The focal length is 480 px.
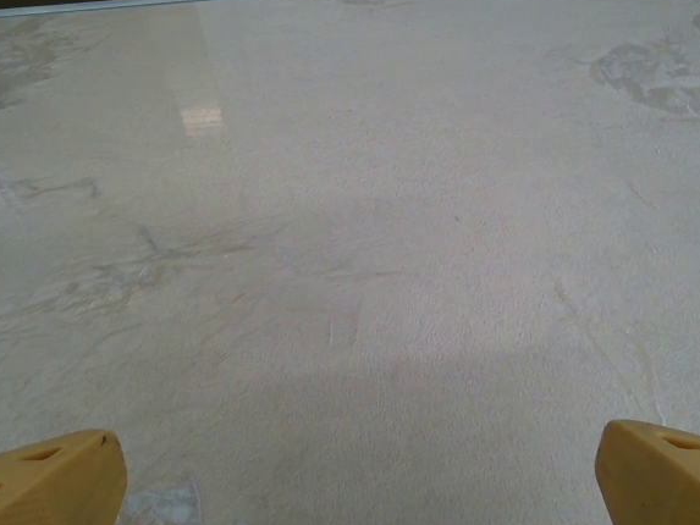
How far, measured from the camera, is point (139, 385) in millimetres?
167

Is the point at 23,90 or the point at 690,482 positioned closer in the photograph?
the point at 690,482

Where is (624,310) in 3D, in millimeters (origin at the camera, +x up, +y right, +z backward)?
(-19, 106, -182)

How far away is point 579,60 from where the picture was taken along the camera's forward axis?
295 millimetres

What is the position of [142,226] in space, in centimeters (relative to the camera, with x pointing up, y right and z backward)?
(1.6, -9.4, -21.4)

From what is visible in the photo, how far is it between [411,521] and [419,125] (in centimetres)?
19.2

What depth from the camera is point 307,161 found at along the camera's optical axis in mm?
239

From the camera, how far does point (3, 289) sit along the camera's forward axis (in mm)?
194

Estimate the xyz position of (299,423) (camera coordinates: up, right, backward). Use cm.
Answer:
(-5.3, -1.7, -15.7)

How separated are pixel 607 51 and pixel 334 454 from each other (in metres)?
0.298

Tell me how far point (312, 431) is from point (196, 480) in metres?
0.039

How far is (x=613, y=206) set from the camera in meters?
0.216

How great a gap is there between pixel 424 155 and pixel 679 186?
0.121 metres

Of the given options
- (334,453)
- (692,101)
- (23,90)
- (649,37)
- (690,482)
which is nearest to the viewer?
(690,482)

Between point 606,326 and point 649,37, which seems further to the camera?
point 649,37

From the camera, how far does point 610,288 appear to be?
0.617 feet

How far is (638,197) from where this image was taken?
22.0 cm

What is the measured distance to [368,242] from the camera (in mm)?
206

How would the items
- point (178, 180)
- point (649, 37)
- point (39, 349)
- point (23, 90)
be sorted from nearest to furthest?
point (39, 349) → point (178, 180) → point (23, 90) → point (649, 37)

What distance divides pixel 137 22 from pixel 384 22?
0.175m

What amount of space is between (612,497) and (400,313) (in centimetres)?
10.3

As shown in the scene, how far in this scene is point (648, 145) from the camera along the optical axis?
0.795ft
